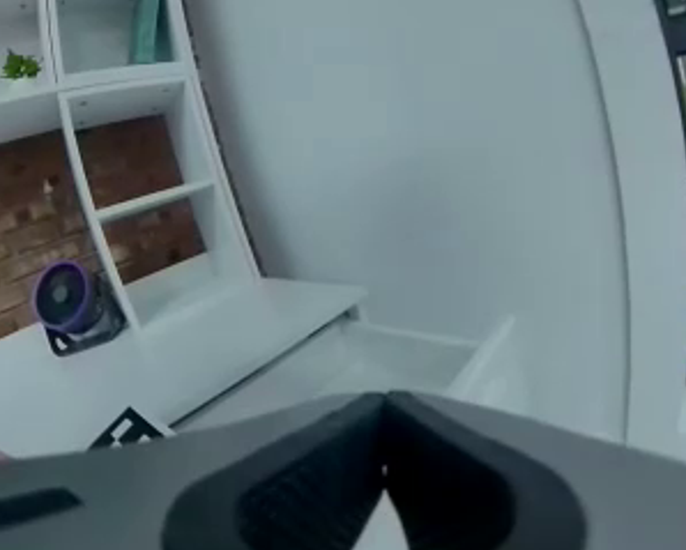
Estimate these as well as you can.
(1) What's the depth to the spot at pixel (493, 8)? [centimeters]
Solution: 37.0 cm
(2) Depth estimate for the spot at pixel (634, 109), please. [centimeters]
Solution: 31.1 cm
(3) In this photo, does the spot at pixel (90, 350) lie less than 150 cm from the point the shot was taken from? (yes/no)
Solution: Yes
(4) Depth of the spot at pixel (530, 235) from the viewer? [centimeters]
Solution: 49.1 cm
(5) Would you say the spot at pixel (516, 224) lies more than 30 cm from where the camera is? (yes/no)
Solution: Yes
